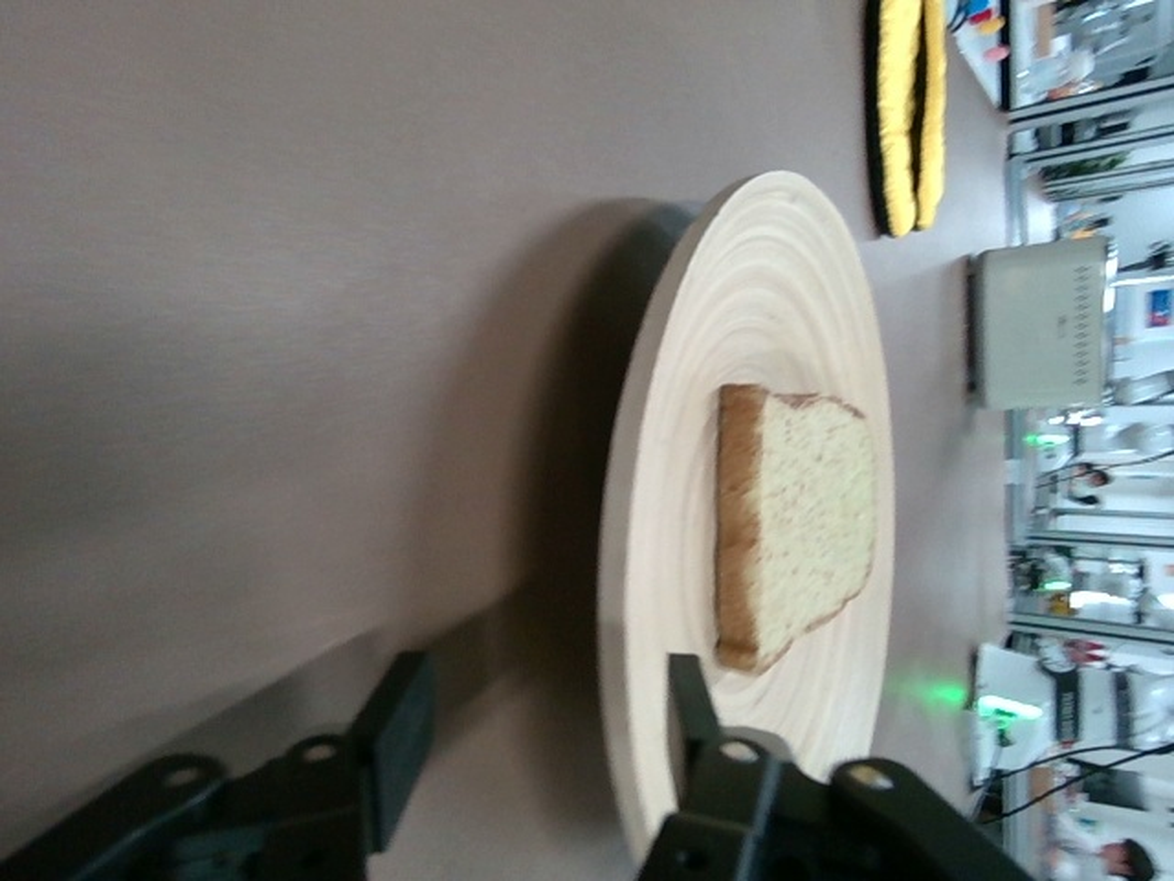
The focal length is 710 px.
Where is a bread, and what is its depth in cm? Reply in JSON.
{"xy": [797, 459], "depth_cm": 31.2}
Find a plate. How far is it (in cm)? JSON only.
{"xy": [760, 298], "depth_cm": 29.9}
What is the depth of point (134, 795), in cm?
10.2
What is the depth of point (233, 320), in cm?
14.1
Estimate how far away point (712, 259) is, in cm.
23.5
